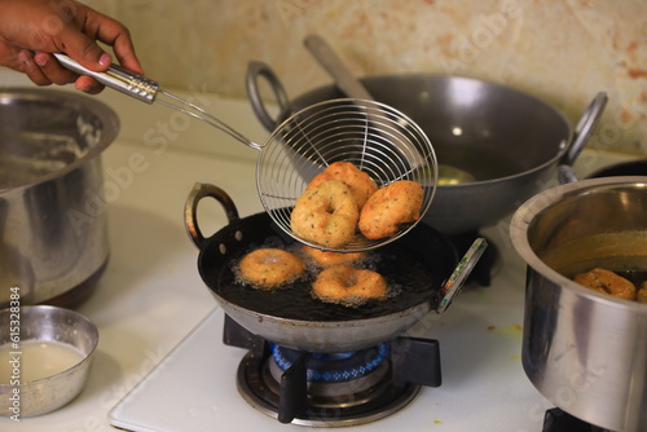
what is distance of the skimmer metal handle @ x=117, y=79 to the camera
approx. 133.6 centimeters
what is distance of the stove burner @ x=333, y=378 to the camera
approx. 131.4 centimeters
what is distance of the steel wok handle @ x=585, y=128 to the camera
approx. 145.3 centimeters
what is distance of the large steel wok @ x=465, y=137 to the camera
approx. 160.5 centimeters
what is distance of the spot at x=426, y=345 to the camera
approx. 129.1 centimeters
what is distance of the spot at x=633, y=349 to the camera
approx. 111.1 centimeters
